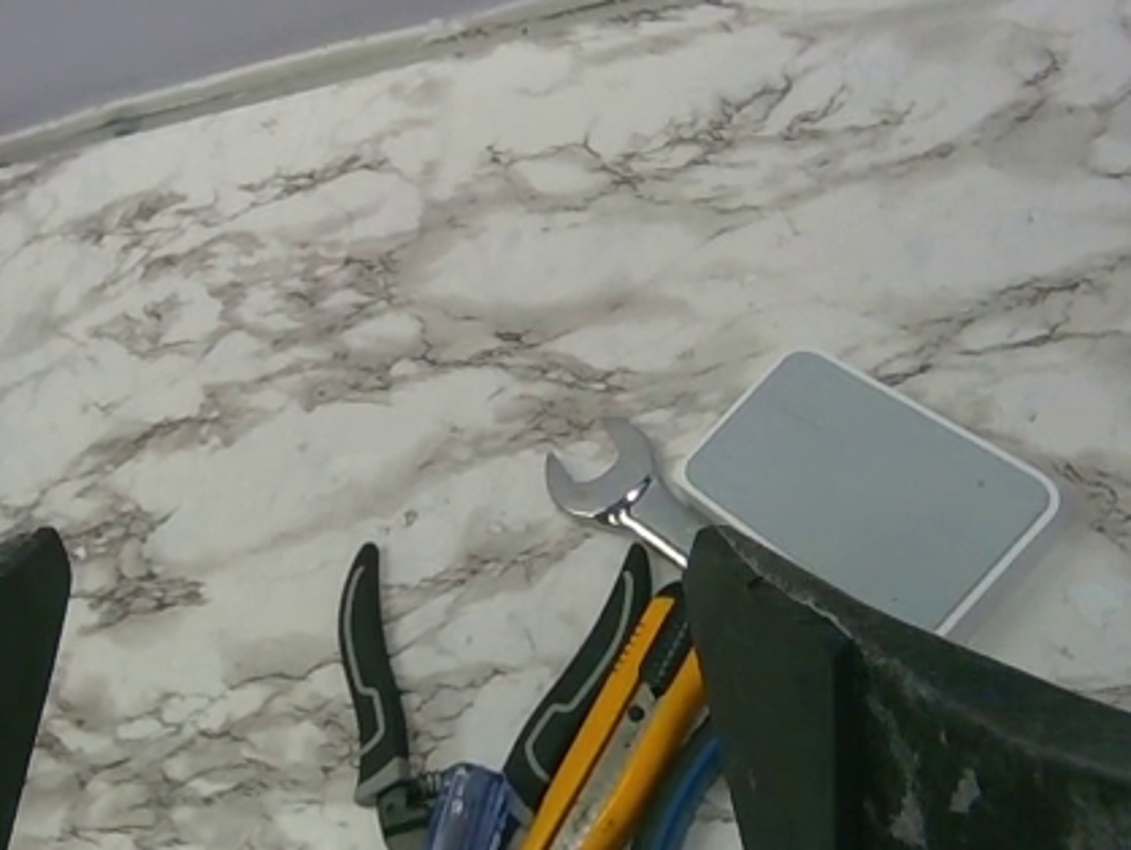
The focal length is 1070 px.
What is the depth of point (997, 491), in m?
0.32
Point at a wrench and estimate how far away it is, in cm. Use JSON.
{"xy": [631, 499], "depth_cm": 39.6}
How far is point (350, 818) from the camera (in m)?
0.39
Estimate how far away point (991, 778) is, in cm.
7.0
